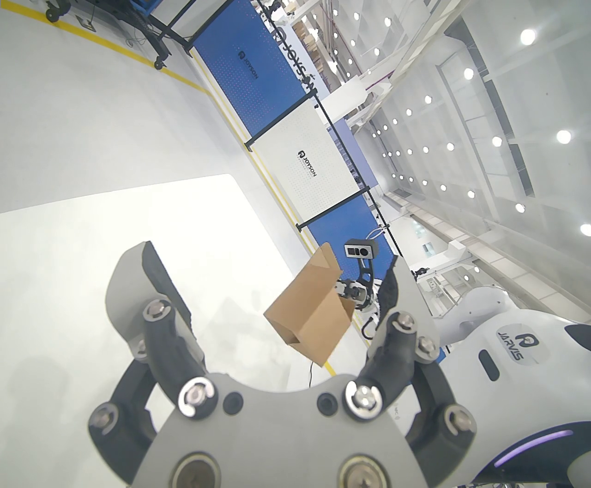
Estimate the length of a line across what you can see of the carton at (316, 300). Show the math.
Real span ≈ 10.8 cm
Edges: (293, 281), (348, 327)
Apparent span = √((348 − 293)² + (327 − 281)²) = 72 px
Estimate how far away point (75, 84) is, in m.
1.127
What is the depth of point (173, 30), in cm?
255.2
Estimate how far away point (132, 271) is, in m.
0.083
